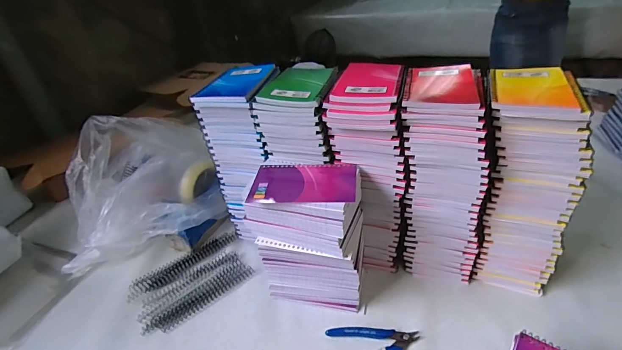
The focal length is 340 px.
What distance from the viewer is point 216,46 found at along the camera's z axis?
164.2 centimetres

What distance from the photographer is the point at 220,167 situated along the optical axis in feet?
1.728

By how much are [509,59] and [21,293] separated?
2.006 m

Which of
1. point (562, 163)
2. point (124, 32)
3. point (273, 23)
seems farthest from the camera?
point (273, 23)

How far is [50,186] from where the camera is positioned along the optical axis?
0.735 m

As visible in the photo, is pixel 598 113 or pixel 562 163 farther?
pixel 598 113

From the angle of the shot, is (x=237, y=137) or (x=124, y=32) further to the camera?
(x=124, y=32)

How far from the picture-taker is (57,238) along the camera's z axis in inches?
30.61

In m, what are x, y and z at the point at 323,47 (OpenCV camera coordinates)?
(0.065, -0.662, 1.767)

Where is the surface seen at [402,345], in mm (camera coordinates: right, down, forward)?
(118, 221, 440)

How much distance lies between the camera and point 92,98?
113.1 cm

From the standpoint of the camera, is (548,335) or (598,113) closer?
(548,335)

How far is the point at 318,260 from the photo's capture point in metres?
0.454

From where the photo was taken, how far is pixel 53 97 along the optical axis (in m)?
1.034

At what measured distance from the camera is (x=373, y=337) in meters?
0.449

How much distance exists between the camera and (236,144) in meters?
0.523

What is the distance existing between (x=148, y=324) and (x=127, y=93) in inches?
38.70

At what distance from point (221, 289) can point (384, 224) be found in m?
0.276

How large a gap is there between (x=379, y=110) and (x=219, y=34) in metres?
1.484

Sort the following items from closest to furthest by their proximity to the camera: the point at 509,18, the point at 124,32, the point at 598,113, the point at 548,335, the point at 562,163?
the point at 562,163 < the point at 548,335 < the point at 598,113 < the point at 124,32 < the point at 509,18

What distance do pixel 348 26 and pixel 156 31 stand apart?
1379mm

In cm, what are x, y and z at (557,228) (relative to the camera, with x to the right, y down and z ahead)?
(30.7, 6.7, 42.3)

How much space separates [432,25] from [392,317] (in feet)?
6.687
